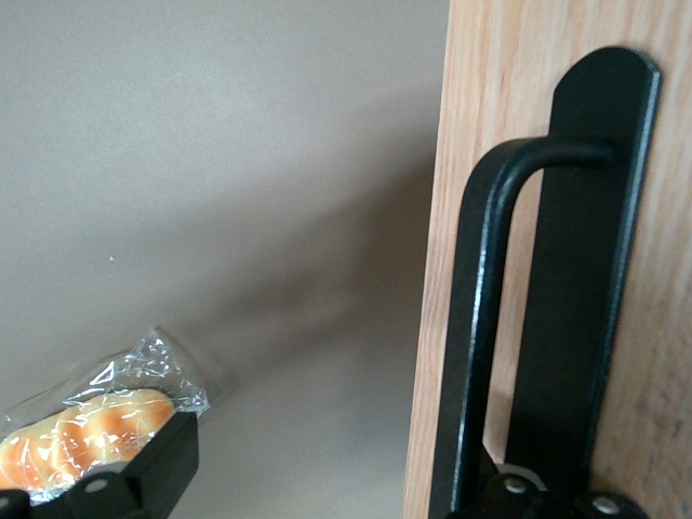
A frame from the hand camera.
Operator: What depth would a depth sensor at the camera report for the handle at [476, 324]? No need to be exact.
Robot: Approx. 4 inches.
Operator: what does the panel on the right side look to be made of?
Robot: light-coloured wood
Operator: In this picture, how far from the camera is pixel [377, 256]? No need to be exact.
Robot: Approx. 14 inches.
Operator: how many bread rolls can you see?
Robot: There is one bread roll.
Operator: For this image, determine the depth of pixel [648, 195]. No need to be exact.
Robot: Approx. 3 inches.
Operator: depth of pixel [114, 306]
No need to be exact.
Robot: Approx. 12 inches.
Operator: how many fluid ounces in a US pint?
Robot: 16 US fluid ounces
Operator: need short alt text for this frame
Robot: A black pull handle on a light wood panel, with a plastic-wrapped bread roll at the lower left against a grey surface.
